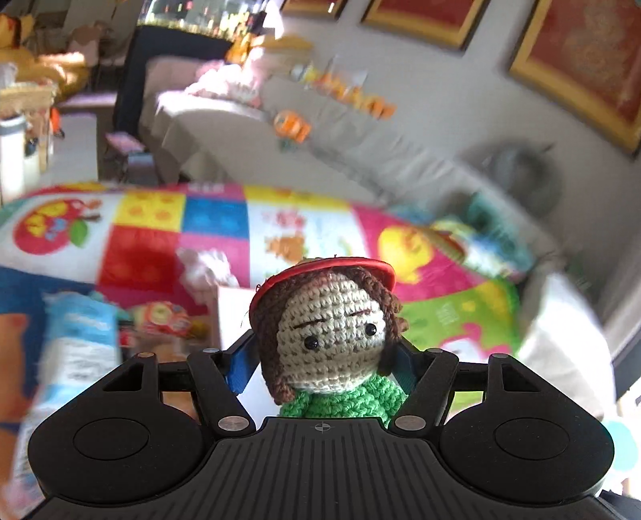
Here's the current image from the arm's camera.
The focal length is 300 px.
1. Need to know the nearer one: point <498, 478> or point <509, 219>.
point <498, 478>
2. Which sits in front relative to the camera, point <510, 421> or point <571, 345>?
point <510, 421>
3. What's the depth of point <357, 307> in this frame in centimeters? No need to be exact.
12
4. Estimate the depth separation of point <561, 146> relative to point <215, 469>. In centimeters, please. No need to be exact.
81
